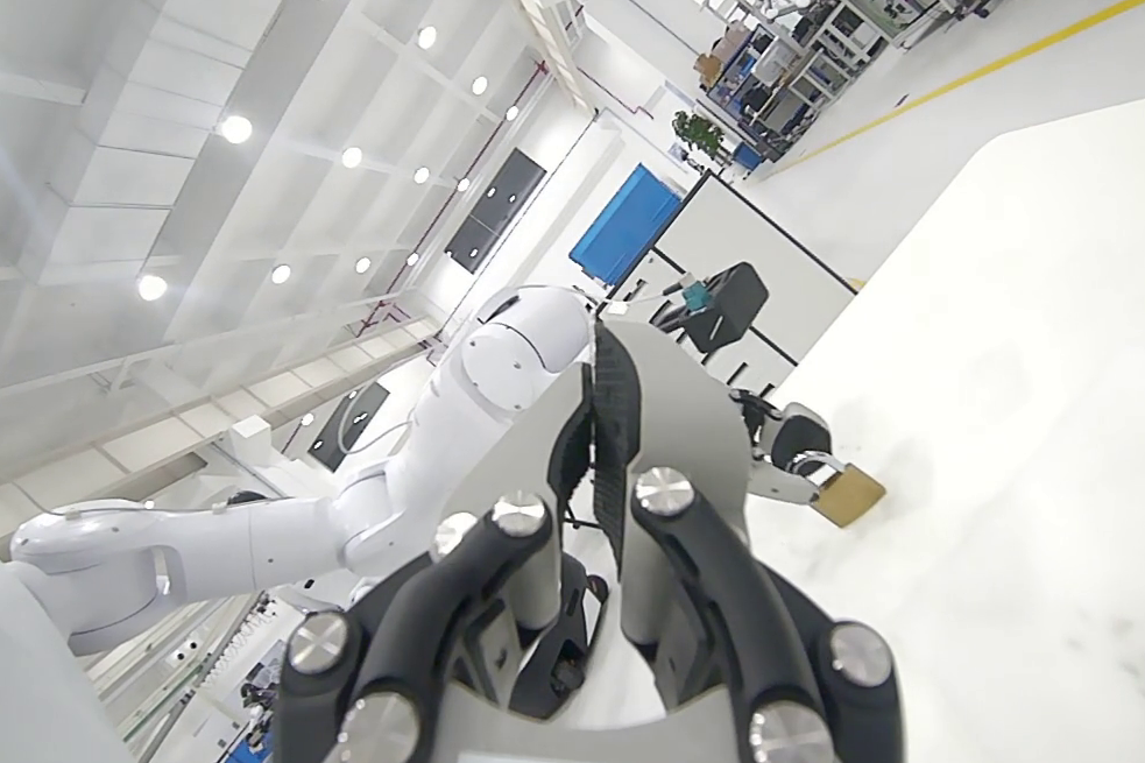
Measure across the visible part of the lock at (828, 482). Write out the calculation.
Physical size ≈ 6.2 cm
Opposite edges: (795, 457), (866, 511)
Apparent size = sqrt((866 - 795)^2 + (511 - 457)^2) = 89 px
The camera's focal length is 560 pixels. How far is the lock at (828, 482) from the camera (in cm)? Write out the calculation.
Depth = focal length * physical size / apparent size = 560 * 6.2 / 89 = 39.0 cm
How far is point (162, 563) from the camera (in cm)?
51.7
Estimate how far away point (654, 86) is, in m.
6.445
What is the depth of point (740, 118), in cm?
608.3
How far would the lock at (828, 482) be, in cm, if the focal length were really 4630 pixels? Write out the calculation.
Depth = focal length * physical size / apparent size = 4630 * 6.2 / 89 = 322.5 cm
